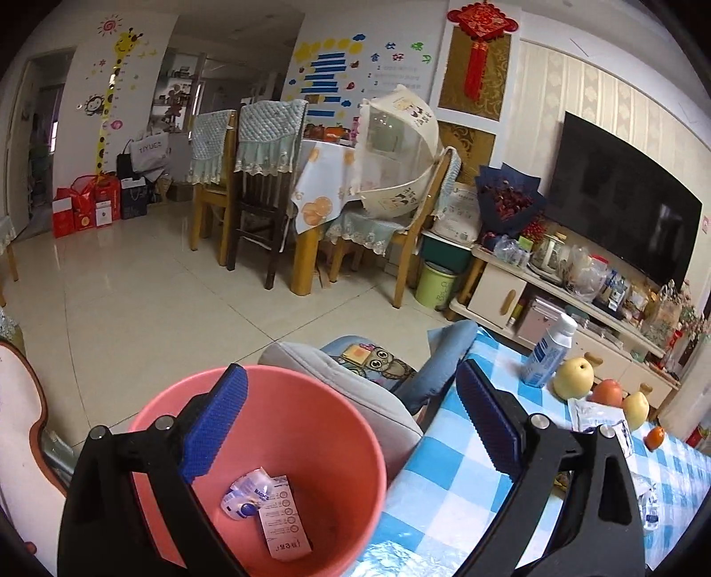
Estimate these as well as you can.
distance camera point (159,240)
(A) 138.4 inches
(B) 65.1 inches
B
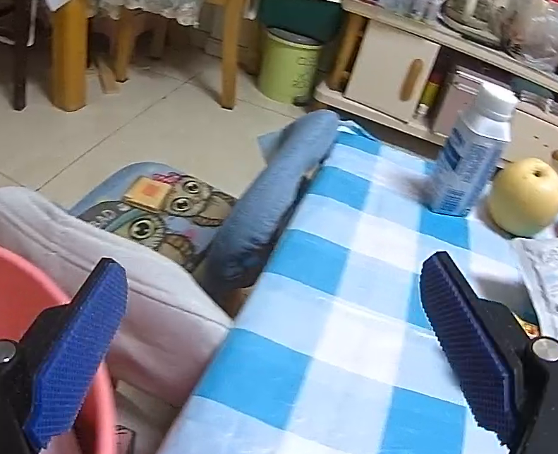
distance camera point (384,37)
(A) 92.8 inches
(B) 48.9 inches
B
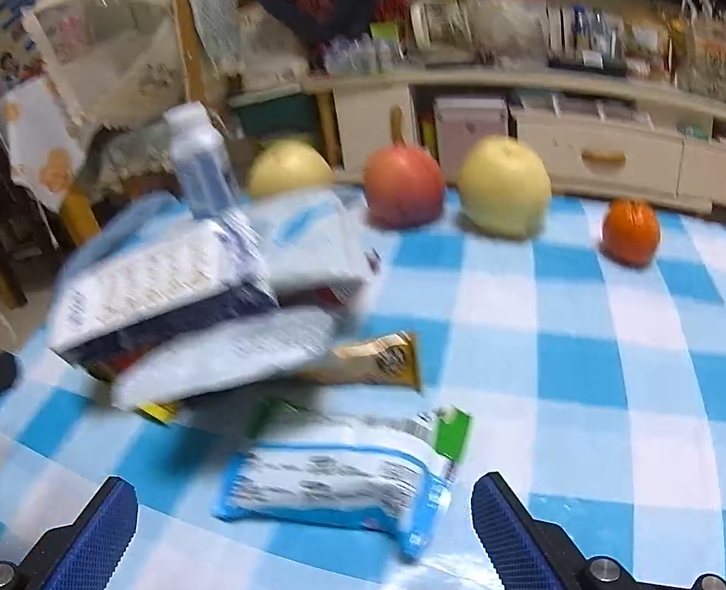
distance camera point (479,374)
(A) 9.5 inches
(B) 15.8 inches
A
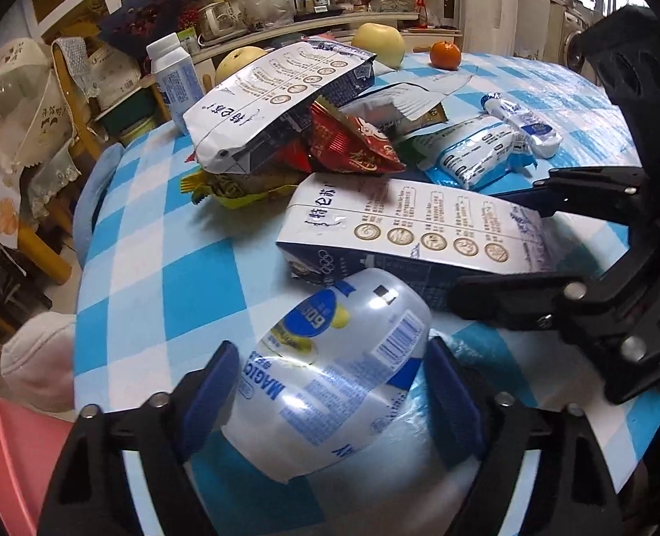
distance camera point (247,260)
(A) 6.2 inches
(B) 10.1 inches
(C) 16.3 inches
A
